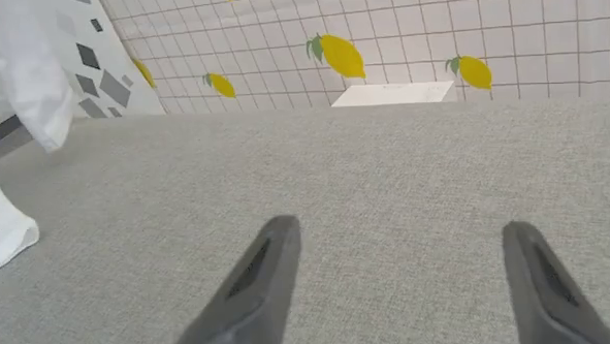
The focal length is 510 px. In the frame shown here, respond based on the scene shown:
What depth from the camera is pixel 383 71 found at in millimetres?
954

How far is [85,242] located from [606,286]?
303 mm

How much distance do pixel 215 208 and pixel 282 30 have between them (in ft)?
2.50

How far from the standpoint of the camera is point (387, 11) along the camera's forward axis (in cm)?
87.5

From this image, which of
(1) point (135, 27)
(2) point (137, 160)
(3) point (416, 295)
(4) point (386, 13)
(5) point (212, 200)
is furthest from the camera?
(1) point (135, 27)

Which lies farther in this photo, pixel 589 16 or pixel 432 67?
pixel 432 67

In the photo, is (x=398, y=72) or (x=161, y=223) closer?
(x=161, y=223)

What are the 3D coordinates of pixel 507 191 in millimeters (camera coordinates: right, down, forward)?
(101, 10, 241)

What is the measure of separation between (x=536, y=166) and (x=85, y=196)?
324mm

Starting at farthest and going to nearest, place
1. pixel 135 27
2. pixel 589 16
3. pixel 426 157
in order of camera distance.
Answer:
pixel 135 27 → pixel 589 16 → pixel 426 157

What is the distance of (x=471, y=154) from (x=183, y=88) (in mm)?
1094

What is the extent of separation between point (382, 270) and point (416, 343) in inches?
1.74

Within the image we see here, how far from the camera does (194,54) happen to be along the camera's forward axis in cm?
119.2

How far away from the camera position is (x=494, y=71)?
0.83 metres

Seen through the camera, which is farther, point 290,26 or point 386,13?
point 290,26

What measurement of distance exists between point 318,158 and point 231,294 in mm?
246

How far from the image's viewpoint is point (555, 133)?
0.906 feet

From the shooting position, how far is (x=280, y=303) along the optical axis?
9.9 cm

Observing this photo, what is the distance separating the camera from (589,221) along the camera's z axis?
20.7 cm

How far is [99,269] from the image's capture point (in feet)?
1.02

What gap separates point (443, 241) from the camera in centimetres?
22.5

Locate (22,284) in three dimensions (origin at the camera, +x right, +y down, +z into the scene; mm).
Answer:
(-168, 68, 330)

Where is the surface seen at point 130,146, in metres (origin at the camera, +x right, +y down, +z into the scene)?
(-0.153, -0.023, 0.483)
